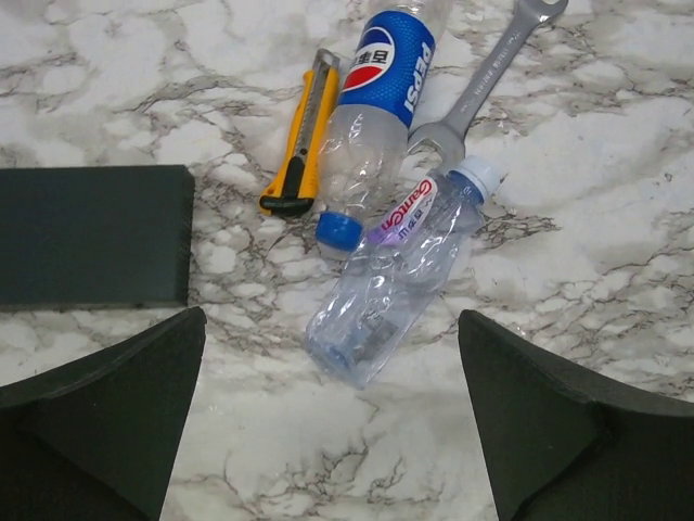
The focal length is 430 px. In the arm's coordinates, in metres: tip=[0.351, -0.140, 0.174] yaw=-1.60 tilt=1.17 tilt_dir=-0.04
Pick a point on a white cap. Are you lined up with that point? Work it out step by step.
White cap: at (473, 167)
Going straight down, the gripper lands at: (333, 352)
Offset right in the image: about 0.094 m
Offset up in the image: about 0.123 m
Image right, in the arm's axes = (cos(yaw), sin(yaw)) = (cos(-1.60), sin(-1.60)) = (-0.029, -1.000)
Image up, in the arm's axes = (-sin(yaw), cos(yaw)) = (1.000, -0.029)
Move = offset right * image right + offset up * image up = 0.094 * (-0.029, -1.000) + 0.123 * (1.000, -0.029) = (0.120, -0.098) m
New position = tip + move = (0.351, -0.140) + (0.120, -0.098) = (0.471, -0.238) m
Length of the move = sqrt(0.120^2 + (-0.098)^2) = 0.155 m
Lined up (within 0.02 m)? 0.155 >= 0.02, so no
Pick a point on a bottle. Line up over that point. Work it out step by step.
Bottle: at (398, 266)
Going straight down, the gripper lands at: (333, 352)
Offset right in the image: about 0.047 m
Offset up in the image: about 0.063 m
Image right, in the arm's axes = (cos(yaw), sin(yaw)) = (cos(-1.60), sin(-1.60)) = (-0.029, -1.000)
Image up, in the arm's axes = (-sin(yaw), cos(yaw)) = (1.000, -0.029)
Move = offset right * image right + offset up * image up = 0.047 * (-0.029, -1.000) + 0.063 * (1.000, -0.029) = (0.062, -0.049) m
New position = tip + move = (0.351, -0.140) + (0.062, -0.049) = (0.413, -0.189) m
Length of the move = sqrt(0.062^2 + (-0.049)^2) = 0.079 m
Lined up before the move (within 0.02 m)? 0.079 >= 0.02, so no
